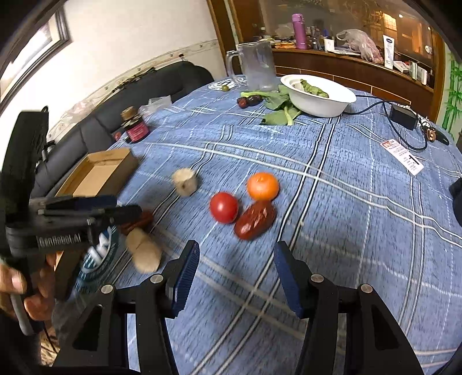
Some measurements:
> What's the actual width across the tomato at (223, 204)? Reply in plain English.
Around 1.2 in, I'd say.
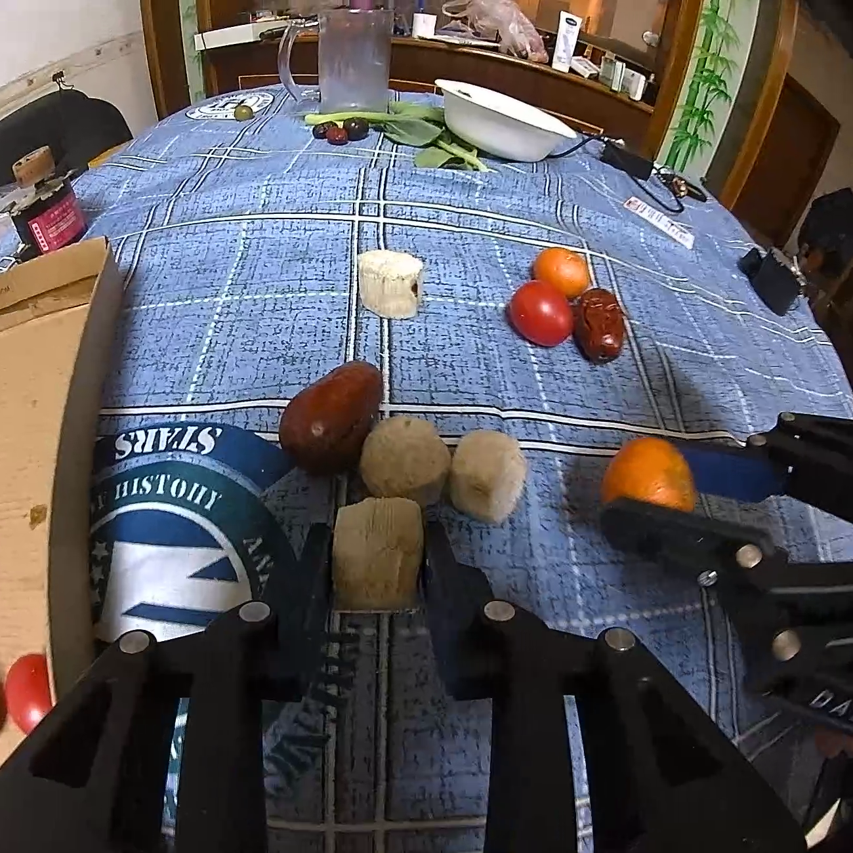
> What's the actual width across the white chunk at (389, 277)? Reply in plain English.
Around 1.2 in, I'd say.
